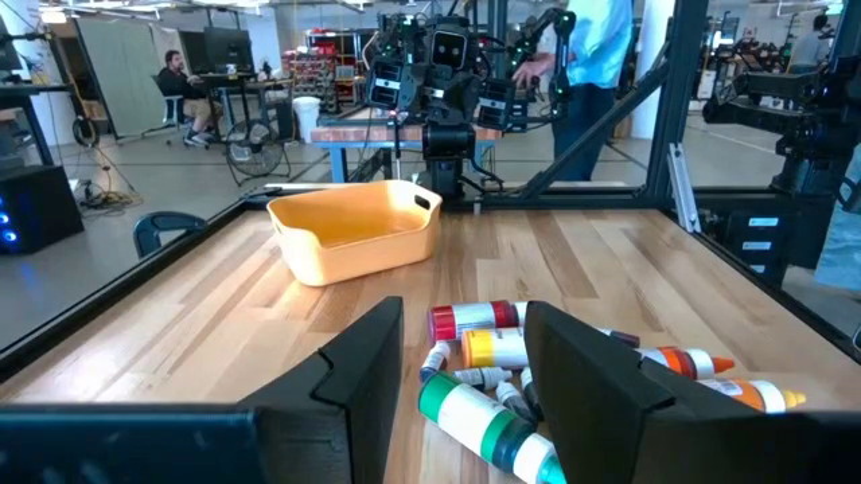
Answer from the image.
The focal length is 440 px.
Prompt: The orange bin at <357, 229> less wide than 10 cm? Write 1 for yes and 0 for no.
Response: 0

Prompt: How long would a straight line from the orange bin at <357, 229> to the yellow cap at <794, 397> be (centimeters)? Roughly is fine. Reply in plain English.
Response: About 51 cm, straight-line.

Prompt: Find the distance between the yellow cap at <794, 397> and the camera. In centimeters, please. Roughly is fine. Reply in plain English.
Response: Approximately 31 cm.

